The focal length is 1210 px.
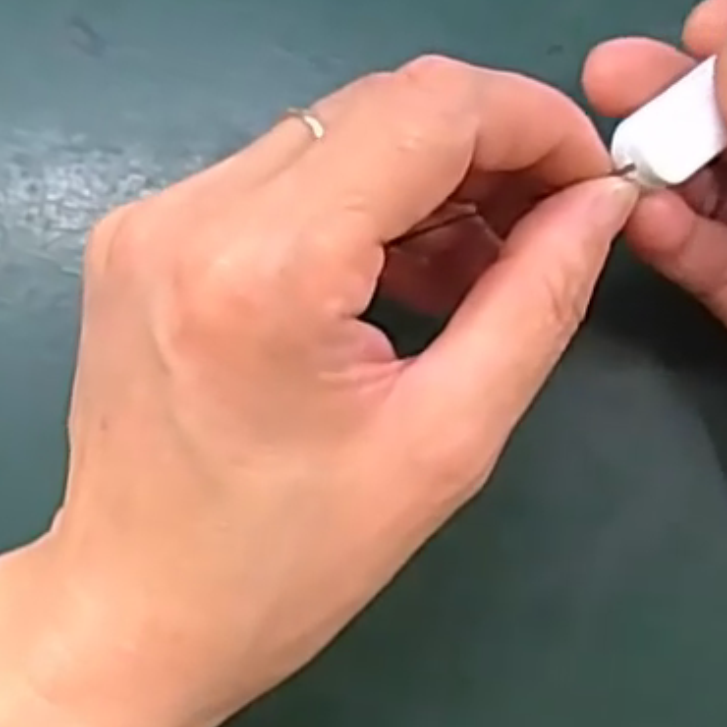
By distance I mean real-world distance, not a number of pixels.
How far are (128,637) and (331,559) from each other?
0.118ft

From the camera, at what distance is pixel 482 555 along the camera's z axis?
11.29 inches

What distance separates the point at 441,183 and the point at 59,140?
0.439 feet

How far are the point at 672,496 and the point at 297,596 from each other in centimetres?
11.7

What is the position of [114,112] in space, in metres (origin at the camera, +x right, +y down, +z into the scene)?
(-0.058, -0.060, 0.296)

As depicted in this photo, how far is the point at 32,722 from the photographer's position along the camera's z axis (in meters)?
0.210

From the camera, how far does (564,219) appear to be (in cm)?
21.3

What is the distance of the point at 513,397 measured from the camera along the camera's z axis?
0.687 feet

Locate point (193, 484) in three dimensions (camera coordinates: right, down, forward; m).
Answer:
(-0.026, 0.019, 0.195)

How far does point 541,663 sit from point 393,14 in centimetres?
16.2

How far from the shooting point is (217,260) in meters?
0.183

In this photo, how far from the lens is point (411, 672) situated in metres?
0.285

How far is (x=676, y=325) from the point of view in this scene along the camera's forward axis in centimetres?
27.9

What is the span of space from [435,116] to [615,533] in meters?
0.135

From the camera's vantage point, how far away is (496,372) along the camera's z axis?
208 millimetres

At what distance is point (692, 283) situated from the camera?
25.0 centimetres

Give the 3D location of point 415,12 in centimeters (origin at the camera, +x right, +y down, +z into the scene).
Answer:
(1.3, -8.7, 29.9)

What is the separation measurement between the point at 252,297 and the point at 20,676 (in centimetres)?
8.1
